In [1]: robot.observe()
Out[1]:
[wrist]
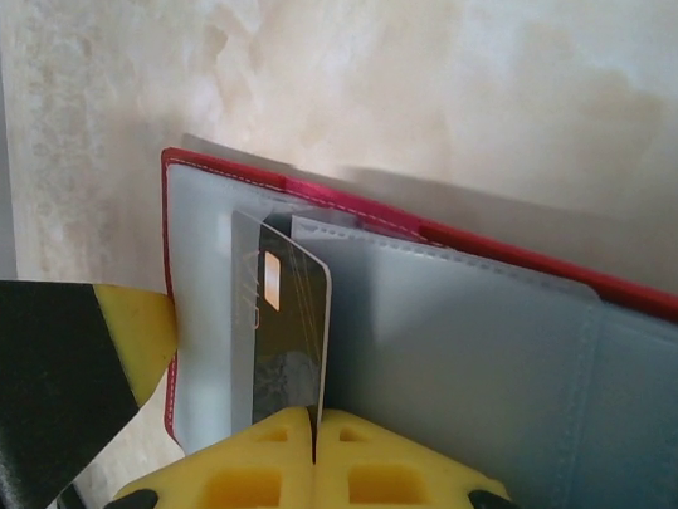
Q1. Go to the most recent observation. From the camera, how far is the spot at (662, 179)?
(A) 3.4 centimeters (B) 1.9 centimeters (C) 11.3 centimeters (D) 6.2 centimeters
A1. D

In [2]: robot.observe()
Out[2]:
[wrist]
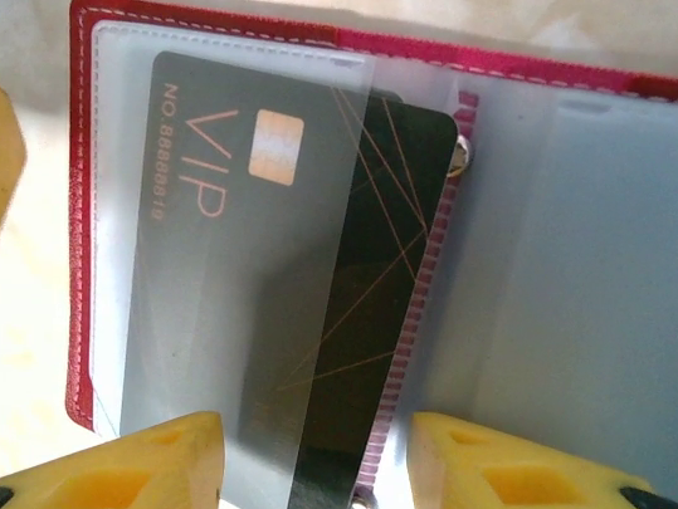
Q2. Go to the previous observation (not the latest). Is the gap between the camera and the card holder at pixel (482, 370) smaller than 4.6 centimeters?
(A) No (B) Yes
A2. A

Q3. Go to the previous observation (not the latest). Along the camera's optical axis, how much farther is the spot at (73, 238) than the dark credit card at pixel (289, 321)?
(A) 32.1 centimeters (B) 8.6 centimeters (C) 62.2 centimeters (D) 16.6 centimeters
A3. D

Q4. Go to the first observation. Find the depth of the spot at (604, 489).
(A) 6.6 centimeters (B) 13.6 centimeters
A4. A

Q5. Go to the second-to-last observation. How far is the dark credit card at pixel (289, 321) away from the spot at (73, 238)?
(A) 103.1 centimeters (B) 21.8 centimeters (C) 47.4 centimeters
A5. B

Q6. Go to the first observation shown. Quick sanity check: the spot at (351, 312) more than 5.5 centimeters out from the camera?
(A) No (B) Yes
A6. B

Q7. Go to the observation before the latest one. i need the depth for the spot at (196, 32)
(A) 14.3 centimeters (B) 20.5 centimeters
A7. A

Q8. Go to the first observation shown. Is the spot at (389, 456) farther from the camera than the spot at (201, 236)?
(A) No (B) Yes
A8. A

